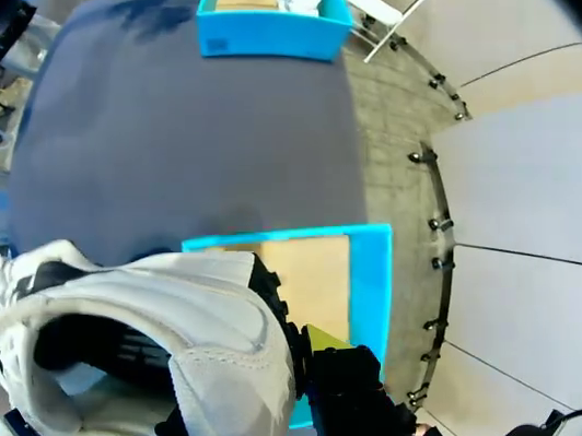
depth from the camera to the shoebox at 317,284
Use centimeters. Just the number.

44.8

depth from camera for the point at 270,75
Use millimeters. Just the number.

435

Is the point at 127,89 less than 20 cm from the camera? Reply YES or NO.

NO

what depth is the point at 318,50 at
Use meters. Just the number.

0.422

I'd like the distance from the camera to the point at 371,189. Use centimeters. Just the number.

138.8

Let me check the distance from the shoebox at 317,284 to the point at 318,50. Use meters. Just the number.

0.519

